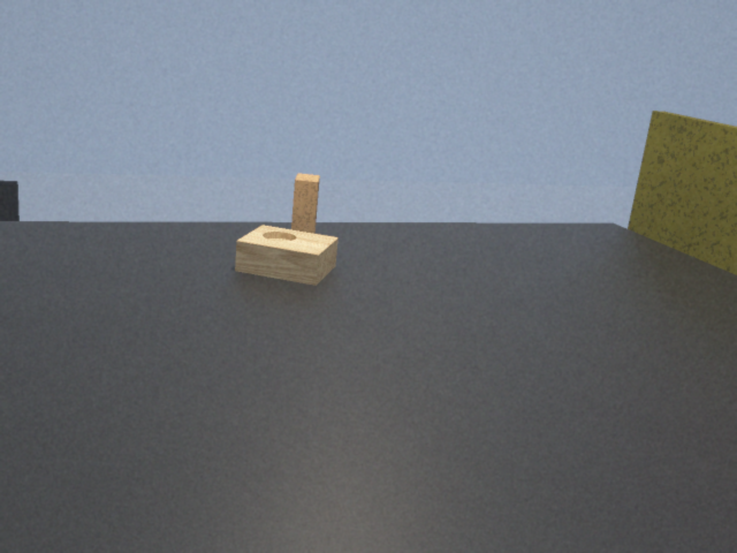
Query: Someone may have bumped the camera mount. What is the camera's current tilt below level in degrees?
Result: 18
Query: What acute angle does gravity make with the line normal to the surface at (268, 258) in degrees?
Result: 90
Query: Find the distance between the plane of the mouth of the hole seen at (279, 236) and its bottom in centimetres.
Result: 0.6
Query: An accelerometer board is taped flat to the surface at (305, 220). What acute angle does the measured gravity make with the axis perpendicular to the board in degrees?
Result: 90
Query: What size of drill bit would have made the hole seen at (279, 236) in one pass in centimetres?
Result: 3.0
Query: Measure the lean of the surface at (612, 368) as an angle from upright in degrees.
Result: 90
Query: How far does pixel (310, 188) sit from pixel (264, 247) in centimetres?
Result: 9.8
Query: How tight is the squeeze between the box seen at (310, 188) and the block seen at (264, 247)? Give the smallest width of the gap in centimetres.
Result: 2.8
